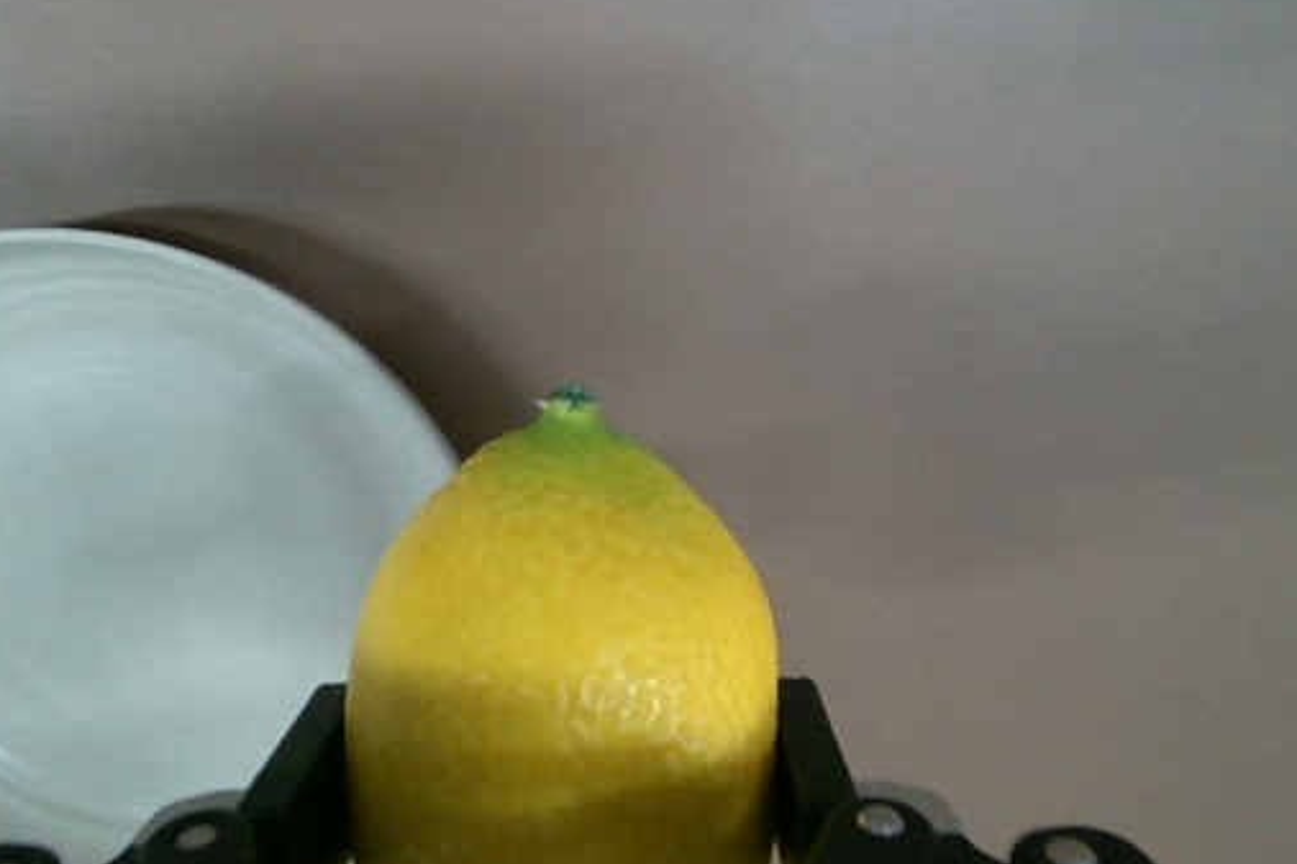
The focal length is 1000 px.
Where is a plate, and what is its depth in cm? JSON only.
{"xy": [116, 480], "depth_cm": 25.7}
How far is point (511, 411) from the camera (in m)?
0.26
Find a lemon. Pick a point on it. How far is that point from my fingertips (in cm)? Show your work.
Where the fingertips would meet: at (565, 716), depth: about 16.4 cm
Lemon: at (565, 683), depth: about 11.6 cm
Forward = object depth - fingertip depth = 11.6 - 16.4 = -4.8 cm
Right of the fingertips: about 0.3 cm
Down from the fingertips: about -2.1 cm
Distance = sqrt(forward^2 + right^2 + down^2) = sqrt((-4.8)^2 + 0.3^2 + (-2.1)^2) = 5.2 cm
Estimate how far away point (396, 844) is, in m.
0.12
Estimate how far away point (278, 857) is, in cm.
11.7
